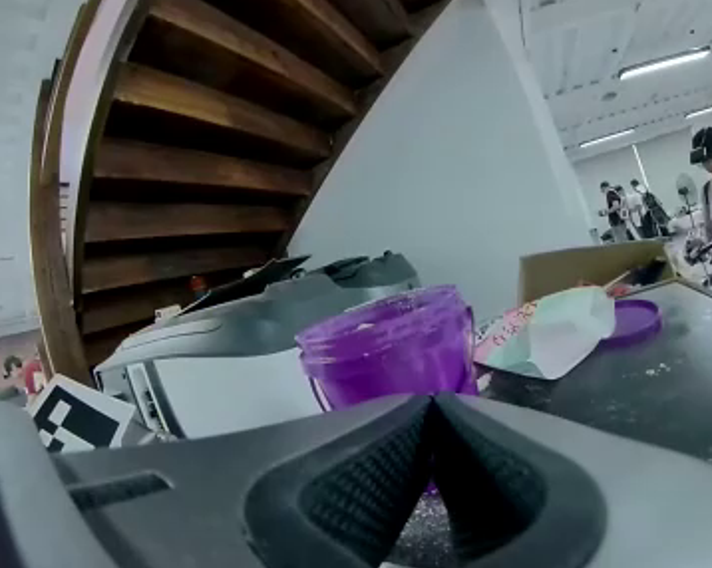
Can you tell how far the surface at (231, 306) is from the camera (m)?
0.600 metres

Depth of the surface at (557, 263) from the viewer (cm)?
87.7 centimetres

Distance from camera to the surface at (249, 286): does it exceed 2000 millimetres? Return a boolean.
false

